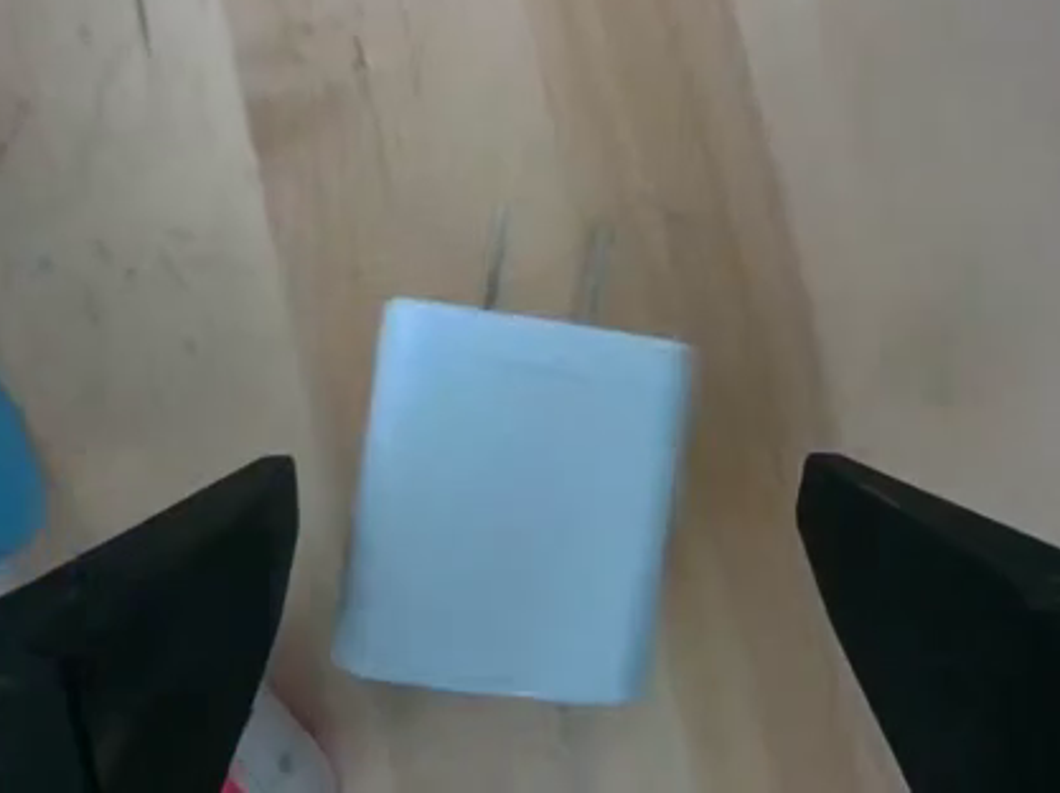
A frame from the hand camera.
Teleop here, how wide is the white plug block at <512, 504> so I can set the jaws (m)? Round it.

roughly 0.04 m

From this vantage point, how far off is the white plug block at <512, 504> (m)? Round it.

roughly 0.10 m

